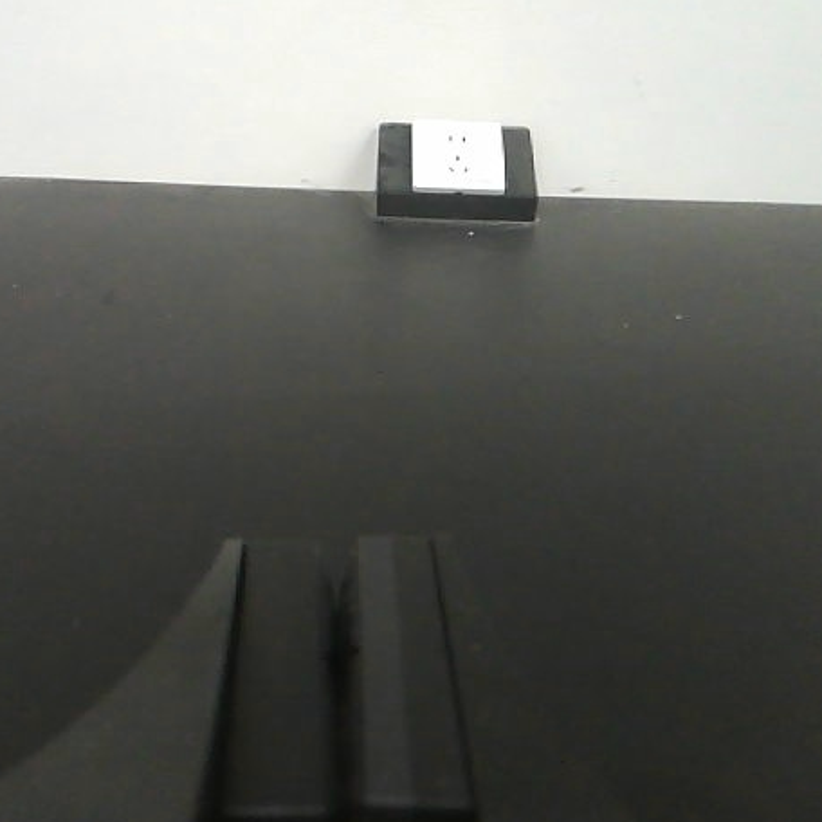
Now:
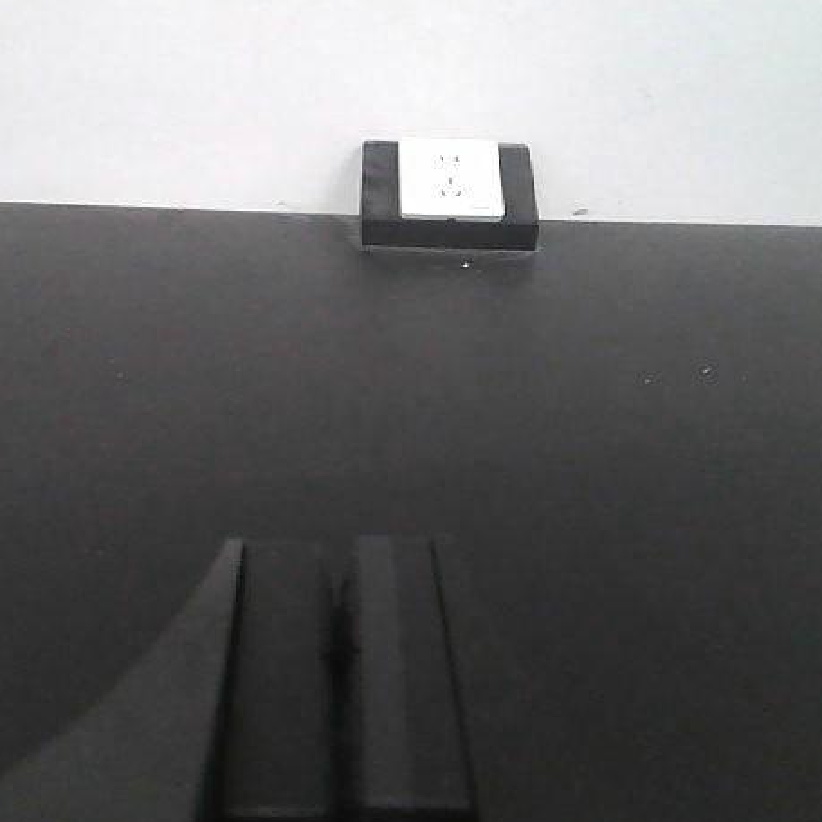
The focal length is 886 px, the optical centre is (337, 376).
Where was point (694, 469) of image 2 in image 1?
[658, 393]
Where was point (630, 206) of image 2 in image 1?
[622, 184]
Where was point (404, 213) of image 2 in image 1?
[416, 187]
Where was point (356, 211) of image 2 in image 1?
[372, 187]
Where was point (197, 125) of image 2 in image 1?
[229, 108]
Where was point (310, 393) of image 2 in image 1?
[333, 333]
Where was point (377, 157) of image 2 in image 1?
[392, 138]
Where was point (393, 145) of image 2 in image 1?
[407, 126]
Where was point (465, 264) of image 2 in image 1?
[471, 233]
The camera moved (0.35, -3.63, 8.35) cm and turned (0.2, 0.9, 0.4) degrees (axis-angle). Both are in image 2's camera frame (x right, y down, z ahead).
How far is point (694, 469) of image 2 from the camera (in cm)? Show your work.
Same point in image 1: (658, 393)
Lens distortion: small
Corrected for the turn = (658, 393) rotated by (-0.2, -0.9, -0.4) degrees = (642, 394)
Shift in y = 394 - 469 = -75 px
Pixels from centre = 394 - 376 = 18 px
Depth = (focal length × move down - pixels from centre × move ahead) / shift = (886 × (-3.63) - 18 × 8.35) / (-75) = (-3216.18 - 150.3) / (-75) = -3366.48 / (-75) = 44.9 cm
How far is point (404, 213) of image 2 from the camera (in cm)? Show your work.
Same point in image 1: (416, 187)
Lens distortion: small
Corrected for the turn = (416, 187) rotated by (-0.2, -0.9, -0.4) degrees = (401, 190)
Shift in y = 190 - 213 = -23 px
Pixels from centre = 190 - 376 = -186 px
Depth = (focal length × move down - pixels from centre × move ahead) / shift = (886 × (-3.63) - (-186) × 8.35) / (-23) = (-3216.18 - (-1553.1)) / (-23) = -1663.08 / (-23) = 72.3 cm
